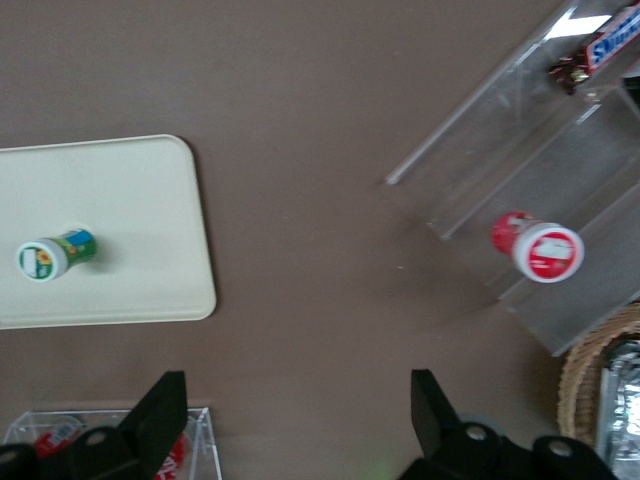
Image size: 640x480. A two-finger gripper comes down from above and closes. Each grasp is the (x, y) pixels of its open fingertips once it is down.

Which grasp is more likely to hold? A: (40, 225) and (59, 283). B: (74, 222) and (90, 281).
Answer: A

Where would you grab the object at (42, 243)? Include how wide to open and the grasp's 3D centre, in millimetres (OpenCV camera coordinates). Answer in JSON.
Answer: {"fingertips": [[40, 229], [68, 280]], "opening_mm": 75, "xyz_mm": [-359, 20, 508]}

